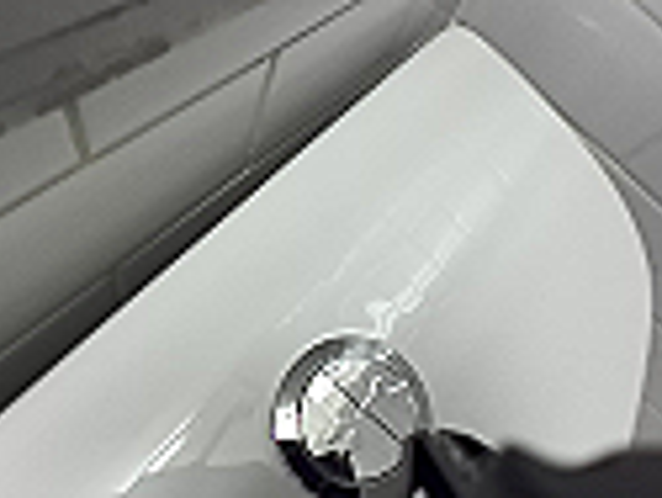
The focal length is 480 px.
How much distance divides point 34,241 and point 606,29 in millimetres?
328

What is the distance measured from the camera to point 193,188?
0.791ft

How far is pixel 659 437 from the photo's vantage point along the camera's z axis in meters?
0.452

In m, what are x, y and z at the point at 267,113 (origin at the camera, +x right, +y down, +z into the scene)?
(-0.032, -0.069, 0.246)

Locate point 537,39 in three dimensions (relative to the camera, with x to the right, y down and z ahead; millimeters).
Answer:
(141, -143, 320)

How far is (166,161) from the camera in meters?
0.200

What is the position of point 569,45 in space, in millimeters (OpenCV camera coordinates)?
(157, -134, 308)

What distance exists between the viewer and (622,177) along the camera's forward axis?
0.332 metres

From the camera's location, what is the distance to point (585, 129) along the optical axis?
33.2cm

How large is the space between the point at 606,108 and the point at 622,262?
11.1cm

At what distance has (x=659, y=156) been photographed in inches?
12.09

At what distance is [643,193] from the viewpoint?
328 millimetres

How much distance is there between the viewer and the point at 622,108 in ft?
1.006

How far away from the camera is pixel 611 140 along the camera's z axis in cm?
32.3
